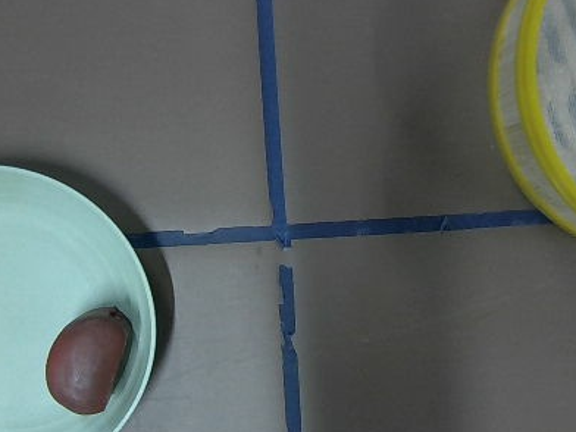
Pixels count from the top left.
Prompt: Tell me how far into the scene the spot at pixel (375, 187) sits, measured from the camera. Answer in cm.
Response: The camera is separated from the spot at pixel (375, 187) by 43.9 centimeters.

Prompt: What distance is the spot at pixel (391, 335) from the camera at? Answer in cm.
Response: The camera is separated from the spot at pixel (391, 335) by 44.2 centimeters.

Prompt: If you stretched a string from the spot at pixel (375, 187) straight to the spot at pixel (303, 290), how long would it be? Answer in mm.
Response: In the real scene, the spot at pixel (375, 187) and the spot at pixel (303, 290) are separated by 81 millimeters, point to point.

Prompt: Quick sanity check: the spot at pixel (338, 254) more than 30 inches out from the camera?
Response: No.

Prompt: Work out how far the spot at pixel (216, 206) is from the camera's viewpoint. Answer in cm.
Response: The depth of the spot at pixel (216, 206) is 44.0 centimeters.

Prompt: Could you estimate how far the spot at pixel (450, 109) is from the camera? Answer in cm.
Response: The camera is separated from the spot at pixel (450, 109) by 43.7 centimeters.

